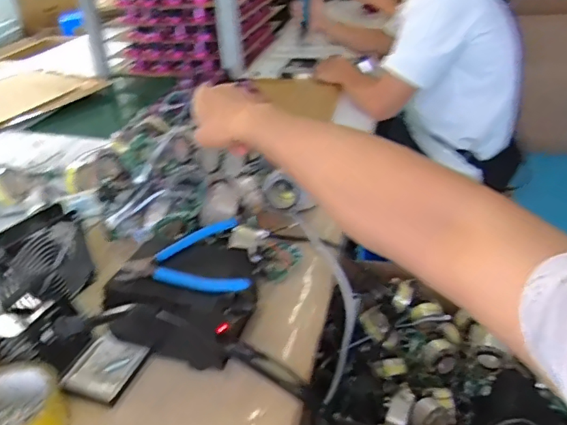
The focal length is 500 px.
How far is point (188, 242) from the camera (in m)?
0.56
